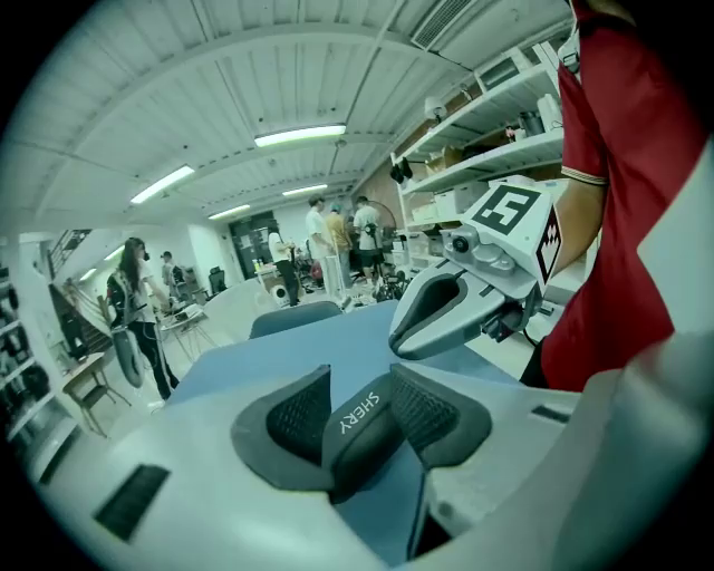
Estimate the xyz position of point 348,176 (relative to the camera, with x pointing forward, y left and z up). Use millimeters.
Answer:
(4512, 292, 3185)

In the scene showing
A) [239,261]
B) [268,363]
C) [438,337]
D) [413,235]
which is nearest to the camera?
[438,337]

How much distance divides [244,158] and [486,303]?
12.073 feet

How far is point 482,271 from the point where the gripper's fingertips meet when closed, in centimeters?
12.5

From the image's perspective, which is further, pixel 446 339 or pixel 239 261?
pixel 239 261

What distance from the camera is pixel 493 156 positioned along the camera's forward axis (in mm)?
798

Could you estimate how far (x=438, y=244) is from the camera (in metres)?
1.721

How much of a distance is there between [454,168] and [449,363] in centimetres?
160.4

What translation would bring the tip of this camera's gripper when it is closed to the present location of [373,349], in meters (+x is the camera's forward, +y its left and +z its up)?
(0.203, -0.020, -0.074)

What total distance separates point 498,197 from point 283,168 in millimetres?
4502

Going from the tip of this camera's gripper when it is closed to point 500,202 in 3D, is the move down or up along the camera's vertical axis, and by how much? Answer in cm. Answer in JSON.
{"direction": "up", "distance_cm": 13.0}

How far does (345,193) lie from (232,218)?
3994 millimetres

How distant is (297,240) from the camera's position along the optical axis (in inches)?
219.36

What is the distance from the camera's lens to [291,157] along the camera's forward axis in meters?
2.910

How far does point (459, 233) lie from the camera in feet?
0.478

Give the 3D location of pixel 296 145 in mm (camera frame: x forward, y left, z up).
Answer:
(2377, 1096, 2442)

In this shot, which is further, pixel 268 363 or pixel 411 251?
pixel 411 251

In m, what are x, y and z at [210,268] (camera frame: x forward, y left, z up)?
(3.813, 4.141, 0.435)

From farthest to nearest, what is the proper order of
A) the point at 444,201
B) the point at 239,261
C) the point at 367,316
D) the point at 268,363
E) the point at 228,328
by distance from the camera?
the point at 239,261 > the point at 444,201 > the point at 228,328 > the point at 367,316 > the point at 268,363

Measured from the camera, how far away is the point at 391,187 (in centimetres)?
350.6

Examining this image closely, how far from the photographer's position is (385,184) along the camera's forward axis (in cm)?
366.9

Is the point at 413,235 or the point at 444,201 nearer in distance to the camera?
the point at 444,201

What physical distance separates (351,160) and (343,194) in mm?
1906

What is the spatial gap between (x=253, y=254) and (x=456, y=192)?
5.964m

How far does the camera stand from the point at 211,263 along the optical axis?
12.803 ft

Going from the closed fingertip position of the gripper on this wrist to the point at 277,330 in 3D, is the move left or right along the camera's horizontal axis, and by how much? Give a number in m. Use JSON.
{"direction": "left", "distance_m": 0.249}

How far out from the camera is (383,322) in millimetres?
395
